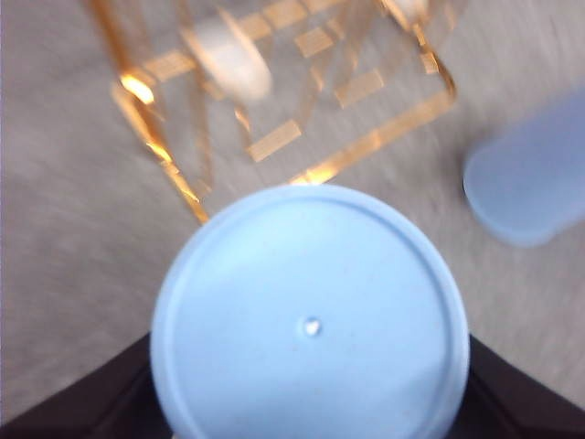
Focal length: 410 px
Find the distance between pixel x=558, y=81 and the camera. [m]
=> 0.374 metres
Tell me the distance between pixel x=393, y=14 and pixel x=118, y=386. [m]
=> 0.382 metres
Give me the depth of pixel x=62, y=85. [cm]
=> 30.7 centimetres
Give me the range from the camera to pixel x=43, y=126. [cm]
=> 29.5 centimetres
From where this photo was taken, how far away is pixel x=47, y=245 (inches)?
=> 10.7 inches
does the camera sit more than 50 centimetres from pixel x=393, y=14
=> No
